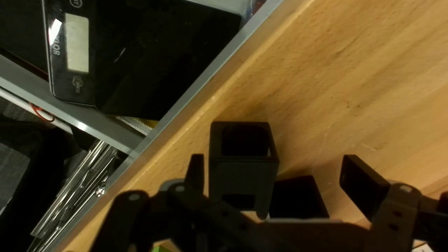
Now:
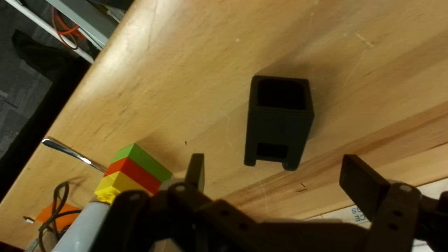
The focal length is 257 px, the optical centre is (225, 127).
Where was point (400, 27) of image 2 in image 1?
[394, 136]
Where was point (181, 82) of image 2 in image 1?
hidden
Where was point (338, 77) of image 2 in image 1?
hidden
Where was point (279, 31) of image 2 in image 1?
[297, 147]
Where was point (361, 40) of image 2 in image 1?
[364, 147]
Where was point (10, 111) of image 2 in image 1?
out of view
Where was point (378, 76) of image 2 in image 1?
[381, 169]
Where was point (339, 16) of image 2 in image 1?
[345, 133]
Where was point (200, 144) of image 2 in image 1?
hidden
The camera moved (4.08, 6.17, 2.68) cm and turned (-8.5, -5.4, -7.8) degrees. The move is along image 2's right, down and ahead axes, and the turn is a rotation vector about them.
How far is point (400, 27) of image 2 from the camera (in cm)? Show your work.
Match in image 1: (394, 136)
Lens distortion: small
Without the rotation = (394, 136) rotated by (8.5, 5.4, 7.8) degrees = (430, 123)
Shift in y = 123 - 27 = 96 px
Pixels from centre = 123 - 127 = -4 px
Depth = (focal length * move down - pixels from centre * move ahead) / shift = (257 * 6.17 - (-4) * 2.68) / 96 = (1585.69 - (-10.72)) / 96 = 1596.41 / 96 = 16.6 cm
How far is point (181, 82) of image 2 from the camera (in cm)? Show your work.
Match in image 1: hidden, so can't triangulate
Depth: about 22.0 cm
